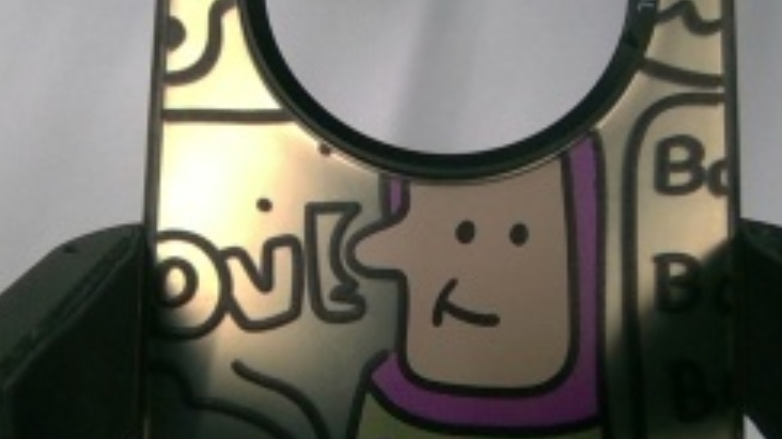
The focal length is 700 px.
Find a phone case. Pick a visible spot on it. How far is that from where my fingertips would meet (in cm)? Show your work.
Where the fingertips would meet: pixel (425, 257), depth ~ 11.2 cm
Phone case: pixel (440, 411), depth ~ 7.9 cm
Ahead = object depth - fingertip depth = 7.9 - 11.2 = -3.3 cm
Right of the fingertips ~ -0.1 cm
Down from the fingertips ~ 1.6 cm
Total distance = sqrt(ahead**2 + right**2 + down**2) = sqrt((-3.3)**2 + (-0.1)**2 + 1.6**2) = 3.7 cm
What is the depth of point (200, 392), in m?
0.080
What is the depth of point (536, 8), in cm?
24.5
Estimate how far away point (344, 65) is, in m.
0.237
